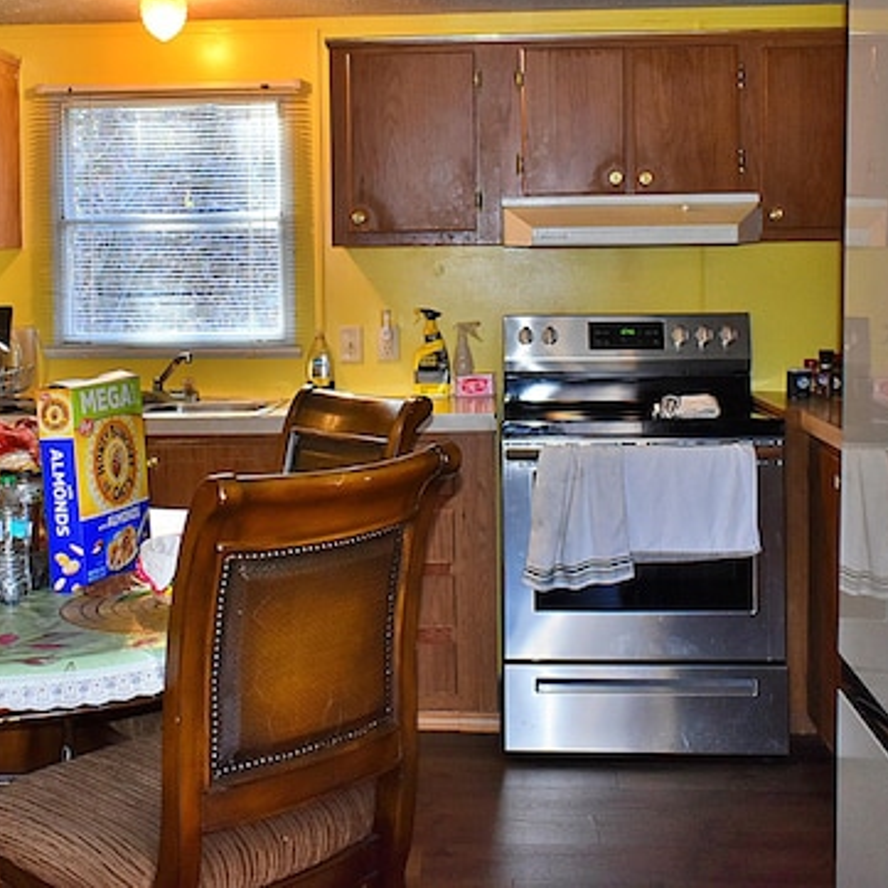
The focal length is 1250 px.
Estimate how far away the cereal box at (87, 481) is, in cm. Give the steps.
Endpoints: (84, 379), (101, 581)
Physical span: about 32.6 cm
Apparent span = sqrt((101 - 84)^2 + (581 - 379)^2) = 203 px
Depth = focal length * physical span / apparent span = 1250 * 32.6 / 203 = 200.7 cm
